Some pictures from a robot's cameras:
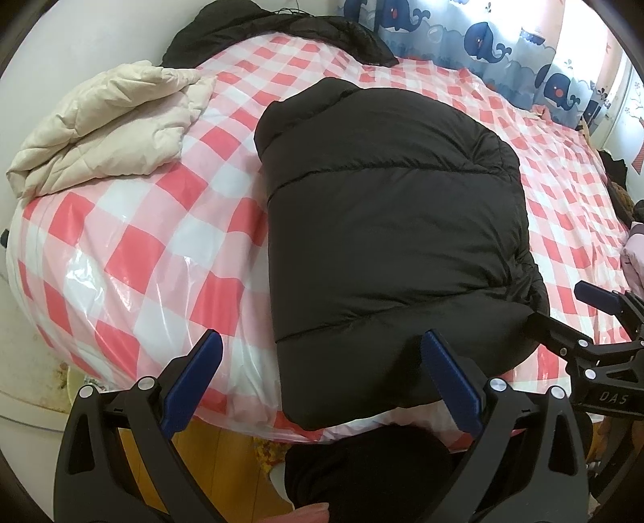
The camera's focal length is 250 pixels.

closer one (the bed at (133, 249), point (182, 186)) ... The bed at (133, 249).
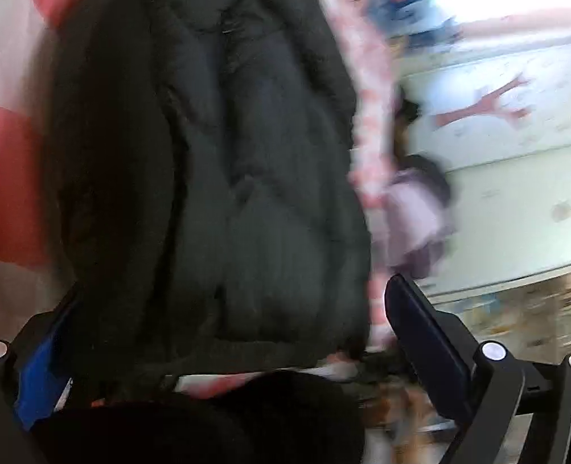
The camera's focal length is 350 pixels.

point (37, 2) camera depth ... 12.1 cm.
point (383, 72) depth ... 132.8 cm.
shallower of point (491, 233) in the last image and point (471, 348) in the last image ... Point (471, 348) in the last image.
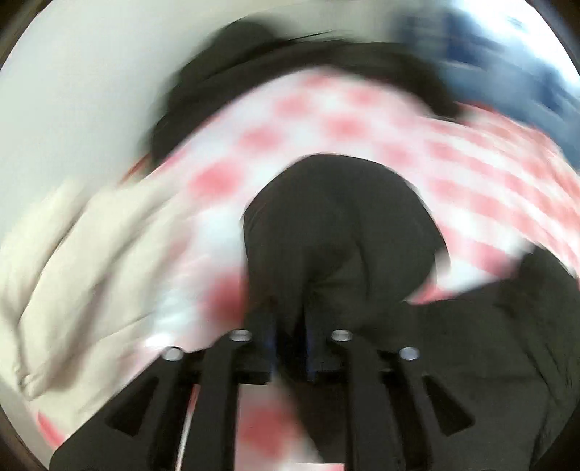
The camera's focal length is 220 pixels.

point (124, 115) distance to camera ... 35.5 cm.
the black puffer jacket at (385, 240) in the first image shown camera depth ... 17.5 cm.
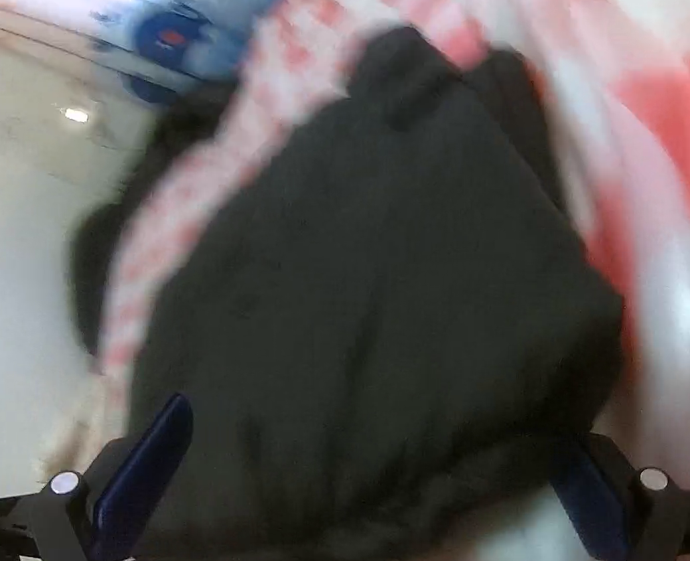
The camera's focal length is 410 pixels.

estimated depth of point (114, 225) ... 103.8 cm.
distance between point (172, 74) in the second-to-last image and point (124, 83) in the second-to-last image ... 13.5 cm.
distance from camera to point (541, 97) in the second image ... 160.4 cm.
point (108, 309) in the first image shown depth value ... 19.1 cm.
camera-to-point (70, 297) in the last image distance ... 108.1 cm.
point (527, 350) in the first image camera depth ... 13.6 cm.
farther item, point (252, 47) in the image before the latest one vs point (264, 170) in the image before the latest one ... Point (252, 47) in the image before the latest one.
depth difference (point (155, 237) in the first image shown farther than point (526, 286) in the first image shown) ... 6.8 cm.
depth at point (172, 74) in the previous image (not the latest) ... 39.9 cm.
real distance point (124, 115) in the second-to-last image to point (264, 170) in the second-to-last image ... 38.2 cm.
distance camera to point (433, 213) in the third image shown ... 30.9 cm.
